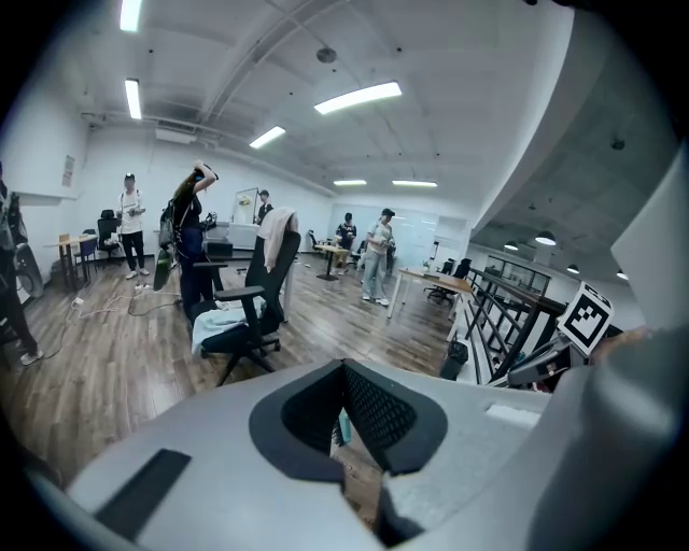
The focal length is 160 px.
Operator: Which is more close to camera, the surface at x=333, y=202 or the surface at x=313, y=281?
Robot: surface at x=313, y=281
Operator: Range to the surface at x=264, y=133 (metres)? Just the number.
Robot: 2.52
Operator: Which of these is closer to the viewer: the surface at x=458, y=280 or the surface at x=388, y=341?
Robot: surface at x=388, y=341
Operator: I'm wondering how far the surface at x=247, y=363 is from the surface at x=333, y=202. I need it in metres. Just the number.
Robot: 6.71
